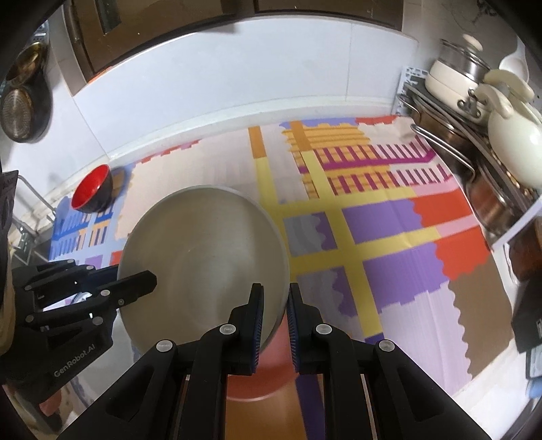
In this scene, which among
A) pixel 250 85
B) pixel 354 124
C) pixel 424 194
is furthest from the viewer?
pixel 354 124

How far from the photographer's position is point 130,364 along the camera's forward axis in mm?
182

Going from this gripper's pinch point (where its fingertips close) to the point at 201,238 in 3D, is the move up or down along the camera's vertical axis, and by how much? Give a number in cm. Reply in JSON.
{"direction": "up", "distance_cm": 3.2}

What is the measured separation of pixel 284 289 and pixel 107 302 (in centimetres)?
10.9

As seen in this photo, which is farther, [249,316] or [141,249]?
[141,249]

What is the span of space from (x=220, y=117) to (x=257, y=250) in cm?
33.0

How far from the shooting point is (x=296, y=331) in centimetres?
7.7

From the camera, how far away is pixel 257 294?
0.333ft

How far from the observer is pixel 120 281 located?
107mm

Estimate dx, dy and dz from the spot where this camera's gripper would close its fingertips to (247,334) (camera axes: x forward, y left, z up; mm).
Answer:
(-54, 12, -4)

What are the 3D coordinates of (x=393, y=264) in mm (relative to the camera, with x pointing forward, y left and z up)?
(231, -150, -40)

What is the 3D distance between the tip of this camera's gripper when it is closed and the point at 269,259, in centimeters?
2.2

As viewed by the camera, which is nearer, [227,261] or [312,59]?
[227,261]

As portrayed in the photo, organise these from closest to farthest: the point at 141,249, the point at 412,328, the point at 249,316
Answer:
the point at 249,316, the point at 141,249, the point at 412,328

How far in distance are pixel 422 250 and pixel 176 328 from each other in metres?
0.301

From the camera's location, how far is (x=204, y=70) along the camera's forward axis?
270 millimetres

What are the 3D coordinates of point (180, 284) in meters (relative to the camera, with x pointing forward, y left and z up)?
(0.156, 0.077, -0.042)

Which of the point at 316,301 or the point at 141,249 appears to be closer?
the point at 141,249

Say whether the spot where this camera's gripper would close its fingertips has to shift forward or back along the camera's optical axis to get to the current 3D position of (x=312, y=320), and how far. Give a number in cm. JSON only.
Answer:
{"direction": "back", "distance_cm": 4.7}

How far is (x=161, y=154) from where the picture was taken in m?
0.369

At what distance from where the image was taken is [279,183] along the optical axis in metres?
0.310

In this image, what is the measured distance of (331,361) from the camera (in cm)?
5.8

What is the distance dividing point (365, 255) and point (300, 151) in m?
0.211

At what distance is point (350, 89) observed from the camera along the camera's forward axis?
34.7 cm

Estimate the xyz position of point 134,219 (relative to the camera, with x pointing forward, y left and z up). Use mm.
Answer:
(302, 241, 23)

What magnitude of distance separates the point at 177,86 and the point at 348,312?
0.447 metres

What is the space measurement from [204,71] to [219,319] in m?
0.382
